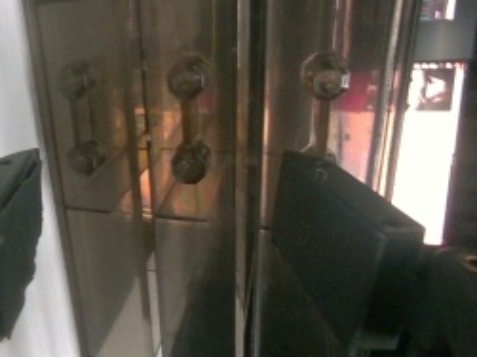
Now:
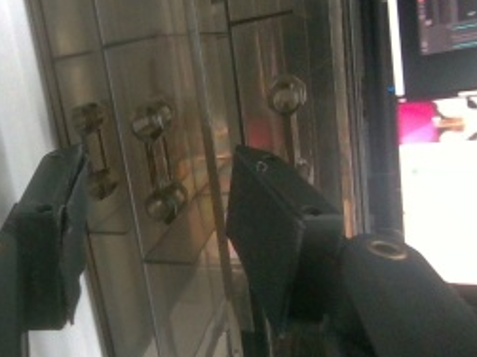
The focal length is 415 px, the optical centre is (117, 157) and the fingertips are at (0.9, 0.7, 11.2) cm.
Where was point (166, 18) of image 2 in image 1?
out of view
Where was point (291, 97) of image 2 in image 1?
[335, 80]
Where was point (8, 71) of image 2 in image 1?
out of view
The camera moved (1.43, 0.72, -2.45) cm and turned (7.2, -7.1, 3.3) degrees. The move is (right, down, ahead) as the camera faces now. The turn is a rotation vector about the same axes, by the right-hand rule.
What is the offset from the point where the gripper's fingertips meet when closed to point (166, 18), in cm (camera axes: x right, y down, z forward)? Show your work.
Same point in image 1: out of view, so can't triangulate
Depth by eye ≈ 13.4 cm
Right of the camera = (x - centre x) · depth / focal length = (166 - 117) · 13.4 / 415 = 1.6 cm
Down from the camera = (y - centre y) · depth / focal length = (18 - 157) · 13.4 / 415 = -4.5 cm
From the fingertips = (right, down, depth) - fingertips = (1.6, -4.5, 13.4) - (0.9, 0.7, 11.2) = (0.7, -5.2, 2.2) cm
Between the fingers? no
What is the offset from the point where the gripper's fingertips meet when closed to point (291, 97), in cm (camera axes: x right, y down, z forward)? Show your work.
Same point in image 1: (335, 80)
Lens distortion: small
With the camera's turn undone = (335, 80) rotated by (-7.2, 7.1, -3.3) degrees = (397, 115)
Parallax in x = 397 - 291 = 106 px
Pixels from centre = 397 - 117 = 280 px
Depth = (focal length · move right - pixels from centre · move ahead) / parallax = (415 · 1.43 - 280 · (-2.45)) / 106 = (593.45 - (-686)) / 106 = 1279.45 / 106 = 12.1 cm
Right of the camera = (x - centre x) · depth / focal length = (291 - 117) · 12.1 / 415 = 5.1 cm
Down from the camera = (y - centre y) · depth / focal length = (97 - 157) · 12.1 / 415 = -1.7 cm
From the fingertips = (right, down, depth) - fingertips = (5.1, -1.7, 12.1) - (0.9, 0.7, 11.2) = (4.2, -2.4, 0.9) cm
Between the fingers? no
